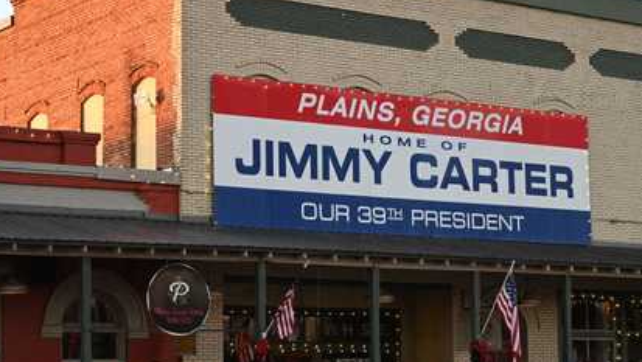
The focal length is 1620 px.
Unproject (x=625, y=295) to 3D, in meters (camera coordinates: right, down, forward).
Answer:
(6.67, 2.52, 35.47)

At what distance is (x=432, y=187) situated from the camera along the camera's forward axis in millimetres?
31204

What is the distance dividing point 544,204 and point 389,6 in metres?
5.27

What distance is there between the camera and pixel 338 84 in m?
30.4

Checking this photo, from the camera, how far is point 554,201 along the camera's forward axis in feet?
109

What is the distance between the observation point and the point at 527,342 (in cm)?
3317

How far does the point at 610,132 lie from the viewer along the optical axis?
1355 inches

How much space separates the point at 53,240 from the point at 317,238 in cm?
648

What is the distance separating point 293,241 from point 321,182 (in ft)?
8.54

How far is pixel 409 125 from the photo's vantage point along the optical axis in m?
31.1

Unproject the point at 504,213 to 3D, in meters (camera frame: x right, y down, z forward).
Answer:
(3.64, 0.65, 32.23)

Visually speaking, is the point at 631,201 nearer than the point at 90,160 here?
No

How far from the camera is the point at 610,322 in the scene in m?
35.3

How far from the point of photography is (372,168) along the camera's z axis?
30.4m

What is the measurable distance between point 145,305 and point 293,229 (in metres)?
3.33

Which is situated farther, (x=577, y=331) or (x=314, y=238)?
(x=577, y=331)

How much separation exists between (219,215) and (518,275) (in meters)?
6.76

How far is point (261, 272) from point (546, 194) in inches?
355

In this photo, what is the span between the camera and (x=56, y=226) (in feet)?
81.1

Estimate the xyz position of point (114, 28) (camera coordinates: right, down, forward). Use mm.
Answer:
(-3896, -2871, 30681)

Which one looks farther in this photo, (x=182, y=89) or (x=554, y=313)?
(x=554, y=313)
